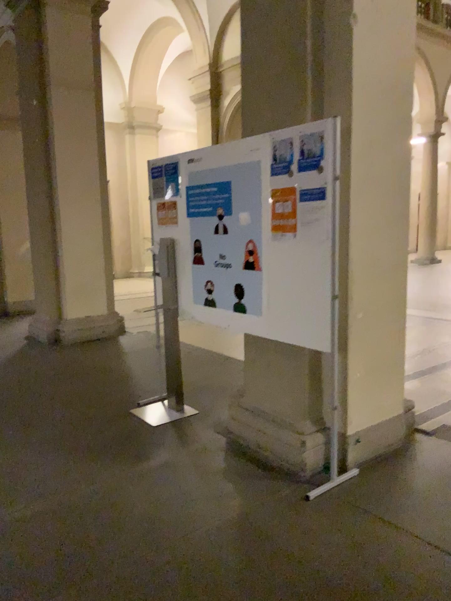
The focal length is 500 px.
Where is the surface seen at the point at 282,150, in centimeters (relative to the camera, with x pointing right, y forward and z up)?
(32, 277, 80)

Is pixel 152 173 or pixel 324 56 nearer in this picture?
pixel 324 56

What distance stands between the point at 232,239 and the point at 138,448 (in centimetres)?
147

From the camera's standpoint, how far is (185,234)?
3.58 m

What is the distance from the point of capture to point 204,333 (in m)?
4.84

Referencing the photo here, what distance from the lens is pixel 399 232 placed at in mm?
2871

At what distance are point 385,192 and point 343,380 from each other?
3.59 ft

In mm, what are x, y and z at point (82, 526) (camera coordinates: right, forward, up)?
(-679, 2381, -1108)

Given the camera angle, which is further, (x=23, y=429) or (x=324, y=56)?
(x=23, y=429)

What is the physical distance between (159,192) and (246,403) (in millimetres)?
1678

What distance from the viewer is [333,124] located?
2.62 m

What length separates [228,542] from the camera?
2.24 m

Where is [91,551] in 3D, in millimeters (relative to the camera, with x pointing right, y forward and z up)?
(-583, 2188, -1132)

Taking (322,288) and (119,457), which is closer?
(322,288)

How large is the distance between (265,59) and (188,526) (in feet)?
8.29

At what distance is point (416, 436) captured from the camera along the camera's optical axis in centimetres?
330

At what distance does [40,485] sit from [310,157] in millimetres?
2313

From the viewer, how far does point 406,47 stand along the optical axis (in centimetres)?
278

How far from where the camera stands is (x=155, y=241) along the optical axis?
3.81m

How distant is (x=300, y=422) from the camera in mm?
2904

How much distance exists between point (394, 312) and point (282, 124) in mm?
1278

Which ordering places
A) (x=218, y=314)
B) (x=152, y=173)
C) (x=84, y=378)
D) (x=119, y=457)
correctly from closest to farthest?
1. (x=119, y=457)
2. (x=218, y=314)
3. (x=152, y=173)
4. (x=84, y=378)

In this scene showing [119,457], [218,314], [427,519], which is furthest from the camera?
[218,314]
